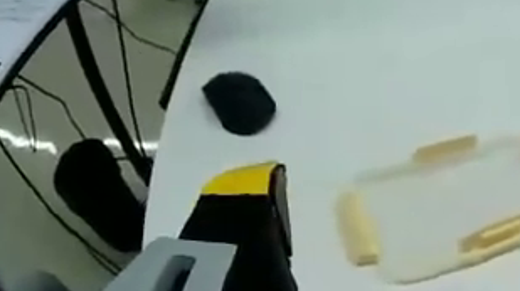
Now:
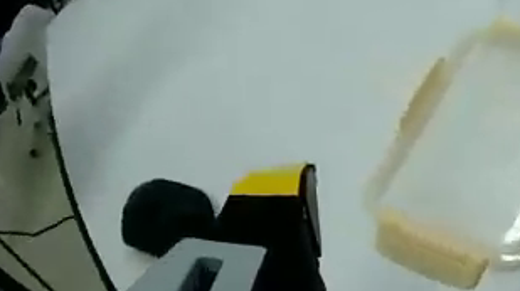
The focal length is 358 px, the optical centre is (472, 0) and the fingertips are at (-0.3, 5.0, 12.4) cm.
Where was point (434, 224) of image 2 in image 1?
[375, 218]
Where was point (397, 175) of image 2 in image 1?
[385, 180]
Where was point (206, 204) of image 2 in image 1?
[267, 107]
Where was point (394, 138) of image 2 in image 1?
[406, 162]
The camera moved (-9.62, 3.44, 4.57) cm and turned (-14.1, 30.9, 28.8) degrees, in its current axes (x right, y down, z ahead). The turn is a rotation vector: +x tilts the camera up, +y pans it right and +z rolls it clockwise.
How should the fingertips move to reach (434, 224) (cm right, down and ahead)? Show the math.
Match in image 1: (375, 218)
Lens distortion: too large to triangulate
Estimated depth: about 17.9 cm
Right of the camera: about -2.2 cm
Down from the camera: about 13.1 cm
From the fingertips = (right, down, depth) - fingertips = (-2.2, 13.1, 17.9) - (-0.3, 5.0, 12.4) = (-1.9, 8.1, 5.5) cm
Between the fingers? no
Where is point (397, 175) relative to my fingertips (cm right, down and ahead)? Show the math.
Match in image 1: (385, 180)
Lens distortion: too large to triangulate
Estimated depth: about 20.6 cm
Right of the camera: about -4.8 cm
Down from the camera: about 11.2 cm
From the fingertips = (right, down, depth) - fingertips = (-4.8, 11.2, 20.6) - (-0.3, 5.0, 12.4) = (-4.5, 6.2, 8.2) cm
Between the fingers? no
